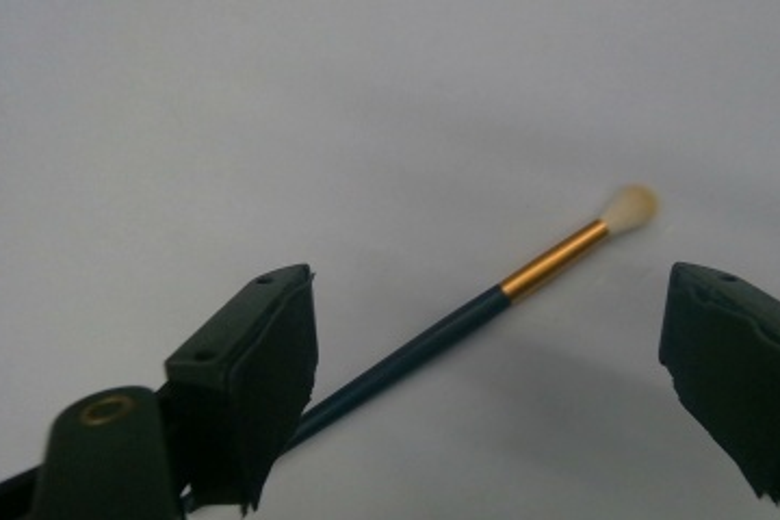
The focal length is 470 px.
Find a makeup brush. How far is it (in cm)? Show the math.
Position in the image: (629, 213)
Edge pixels: (285, 452), (651, 193)
Size in pixels = sqrt((651 - 285)**2 + (452 - 193)**2) = 448 px
Actual size ~ 13.7 cm
Depth = focal length * actual size / size in pixels = 470 * 13.7 / 448 = 14.4 cm
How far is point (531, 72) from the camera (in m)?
0.167
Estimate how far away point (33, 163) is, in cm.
16.6
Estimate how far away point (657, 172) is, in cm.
15.6
